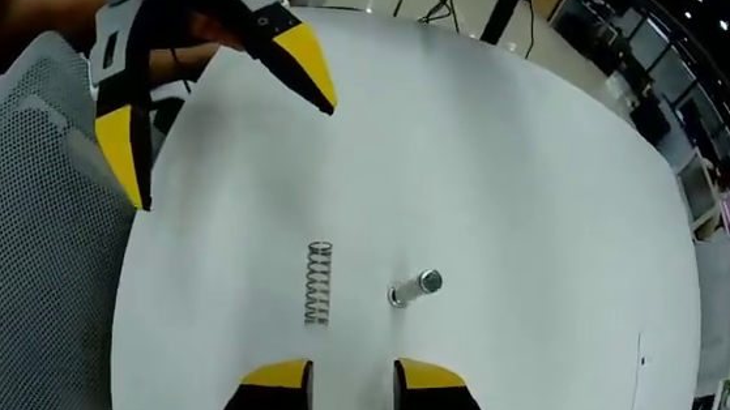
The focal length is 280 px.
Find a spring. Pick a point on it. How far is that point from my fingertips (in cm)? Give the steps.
Where the fingertips would meet: at (351, 370), depth ≈ 12.5 cm
Spring: at (320, 252), depth ≈ 18.3 cm
Forward = object depth - fingertip depth = 18.3 - 12.5 = 5.8 cm
Right of the fingertips ≈ -1.9 cm
Down from the fingertips ≈ -5.6 cm
Total distance = √(forward² + right² + down²) = √(5.8² + (-1.9)² + (-5.6)²) = 8.3 cm
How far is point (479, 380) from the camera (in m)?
0.163
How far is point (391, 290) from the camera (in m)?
0.179
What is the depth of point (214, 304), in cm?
16.5
